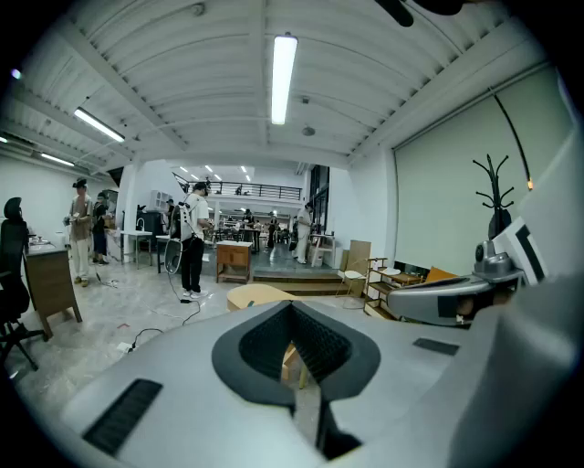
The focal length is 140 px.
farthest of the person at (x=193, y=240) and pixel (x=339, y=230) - Pixel (x=339, y=230).
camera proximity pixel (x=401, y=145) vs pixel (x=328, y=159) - Pixel (x=401, y=145).
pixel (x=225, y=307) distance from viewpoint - 5 feet.
